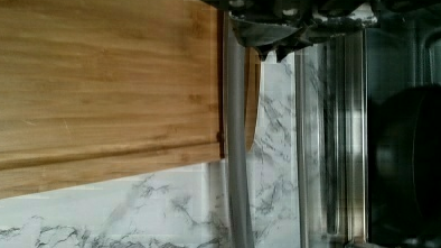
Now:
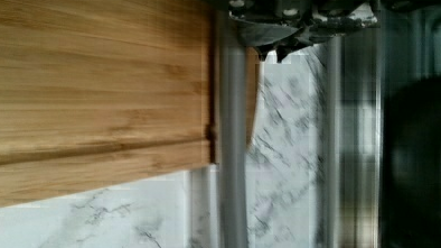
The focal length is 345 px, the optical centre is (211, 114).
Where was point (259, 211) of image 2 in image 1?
[263, 195]
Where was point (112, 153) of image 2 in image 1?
[157, 151]
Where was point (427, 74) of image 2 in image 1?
[422, 84]
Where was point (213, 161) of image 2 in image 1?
[223, 156]
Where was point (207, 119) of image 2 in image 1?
[218, 128]
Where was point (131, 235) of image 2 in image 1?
[169, 206]
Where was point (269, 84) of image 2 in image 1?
[269, 100]
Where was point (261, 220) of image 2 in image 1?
[266, 202]
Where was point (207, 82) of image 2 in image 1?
[218, 103]
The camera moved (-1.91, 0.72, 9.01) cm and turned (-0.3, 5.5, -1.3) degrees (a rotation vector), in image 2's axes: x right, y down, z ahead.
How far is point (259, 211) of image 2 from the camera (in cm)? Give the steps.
Same point in image 1: (263, 195)
Lens distortion: small
Without the rotation = (263, 195) rotated by (0.3, -5.5, 1.3) degrees = (228, 193)
Shift in x = 228 - 259 = -31 px
Pixels from centre = 228 - 211 = 17 px
Depth = (focal length * move right - pixels from centre * move ahead) / shift = (345 * (-1.91) - 17 * 9.01) / (-31) = (-658.95 - 153.17) / (-31) = -812.12 / (-31) = 26.2 cm
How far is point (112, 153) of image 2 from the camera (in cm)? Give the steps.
Same point in image 1: (157, 151)
Lens distortion: small
Without the rotation = (157, 151) rotated by (0.3, -5.5, 1.3) degrees = (122, 148)
Shift in x = 122 - 112 = 10 px
Pixels from centre = 122 - 211 = -89 px
Depth = (focal length * move right - pixels from centre * move ahead) / shift = (345 * (-1.91) - (-89) * 9.01) / 10 = (-658.95 - (-801.89)) / 10 = 142.94 / 10 = 14.3 cm
